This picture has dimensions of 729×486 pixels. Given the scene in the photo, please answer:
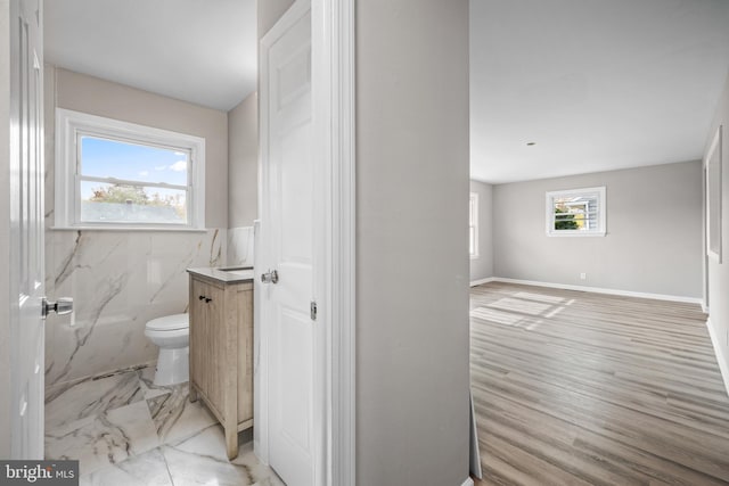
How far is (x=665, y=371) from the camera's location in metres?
2.69

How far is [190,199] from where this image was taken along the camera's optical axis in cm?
314

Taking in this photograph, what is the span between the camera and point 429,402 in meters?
1.18

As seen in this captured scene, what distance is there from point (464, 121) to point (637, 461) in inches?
76.5

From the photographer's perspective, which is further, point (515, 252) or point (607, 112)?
point (515, 252)

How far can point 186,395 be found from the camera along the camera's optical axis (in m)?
2.25

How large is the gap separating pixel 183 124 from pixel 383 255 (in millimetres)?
2934

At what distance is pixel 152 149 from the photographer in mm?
2932

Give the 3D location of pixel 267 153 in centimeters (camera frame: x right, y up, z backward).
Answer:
(-51, 47, -163)

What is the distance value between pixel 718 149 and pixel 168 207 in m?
5.41

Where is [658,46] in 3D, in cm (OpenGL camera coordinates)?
(212, 142, -226)

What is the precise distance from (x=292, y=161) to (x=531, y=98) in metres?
2.82

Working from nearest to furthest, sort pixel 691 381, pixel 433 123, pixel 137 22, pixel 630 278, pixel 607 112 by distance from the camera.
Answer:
pixel 433 123 < pixel 137 22 < pixel 691 381 < pixel 607 112 < pixel 630 278

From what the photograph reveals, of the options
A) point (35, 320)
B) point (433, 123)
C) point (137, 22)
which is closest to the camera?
point (35, 320)

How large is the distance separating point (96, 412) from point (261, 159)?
1.99 metres

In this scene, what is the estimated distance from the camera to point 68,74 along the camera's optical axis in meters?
2.45

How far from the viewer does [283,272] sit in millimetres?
1465

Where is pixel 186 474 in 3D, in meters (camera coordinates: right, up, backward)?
(-0.86, -1.12, -1.51)

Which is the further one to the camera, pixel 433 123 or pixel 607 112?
pixel 607 112

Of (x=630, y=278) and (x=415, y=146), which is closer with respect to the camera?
(x=415, y=146)

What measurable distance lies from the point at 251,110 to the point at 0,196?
9.00 feet

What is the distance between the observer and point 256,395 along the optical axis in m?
1.66

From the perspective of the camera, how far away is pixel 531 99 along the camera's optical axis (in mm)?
3156
